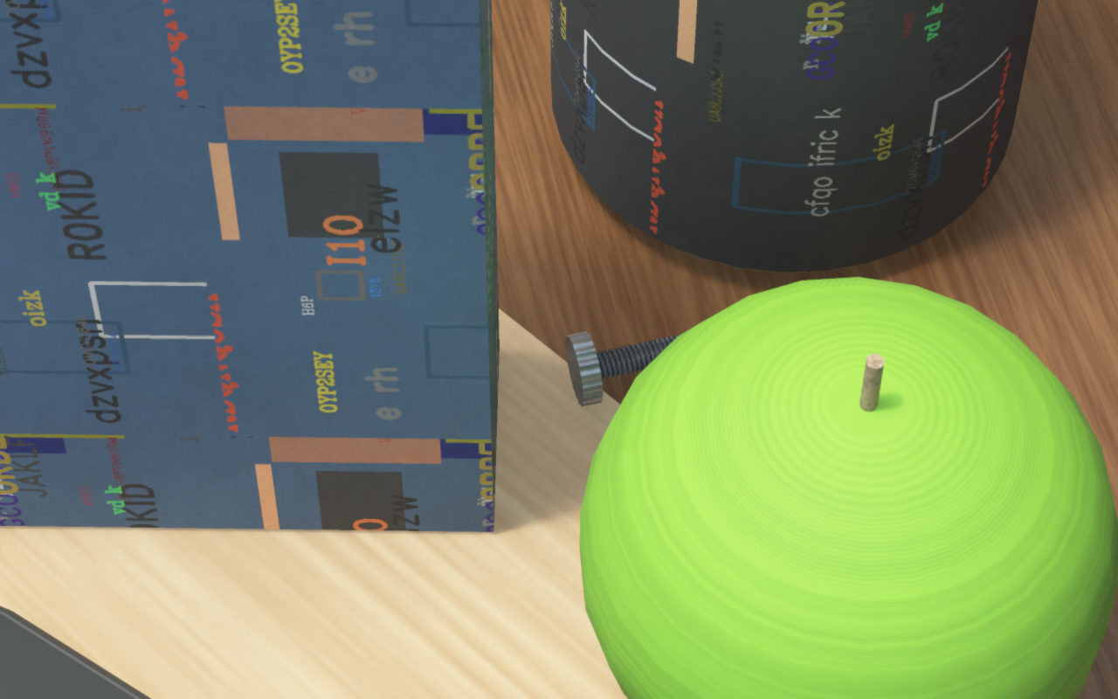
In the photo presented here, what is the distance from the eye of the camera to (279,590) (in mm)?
475

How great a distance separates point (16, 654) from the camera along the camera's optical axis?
1.503 feet

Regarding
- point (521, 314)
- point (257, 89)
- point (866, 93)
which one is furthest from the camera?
point (521, 314)

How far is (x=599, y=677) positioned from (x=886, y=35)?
0.109 meters

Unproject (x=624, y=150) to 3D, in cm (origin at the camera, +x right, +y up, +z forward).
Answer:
(1.1, 3.3, 49.7)

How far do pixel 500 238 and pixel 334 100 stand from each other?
12.5 cm

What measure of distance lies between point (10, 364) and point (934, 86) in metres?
0.150

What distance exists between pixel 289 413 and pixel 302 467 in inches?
0.58

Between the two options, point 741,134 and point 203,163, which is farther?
point 741,134

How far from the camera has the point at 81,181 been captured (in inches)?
16.09

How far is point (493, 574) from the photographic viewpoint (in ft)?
1.563

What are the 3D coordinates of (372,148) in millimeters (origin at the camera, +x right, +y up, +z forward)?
(-25, 27, 402)

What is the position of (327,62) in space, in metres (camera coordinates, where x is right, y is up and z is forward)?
(-0.030, 0.037, 0.388)

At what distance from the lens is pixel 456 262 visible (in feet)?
1.386

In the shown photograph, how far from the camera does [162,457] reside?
18.26 inches

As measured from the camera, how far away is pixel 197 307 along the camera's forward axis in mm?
432

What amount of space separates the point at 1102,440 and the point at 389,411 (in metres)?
0.122

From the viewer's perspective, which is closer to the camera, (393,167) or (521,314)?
(393,167)

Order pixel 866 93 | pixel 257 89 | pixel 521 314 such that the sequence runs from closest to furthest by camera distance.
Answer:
pixel 257 89 → pixel 866 93 → pixel 521 314

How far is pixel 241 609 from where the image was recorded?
473 millimetres

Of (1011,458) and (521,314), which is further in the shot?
(521,314)

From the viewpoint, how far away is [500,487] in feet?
1.594

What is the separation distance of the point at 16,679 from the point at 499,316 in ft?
0.342
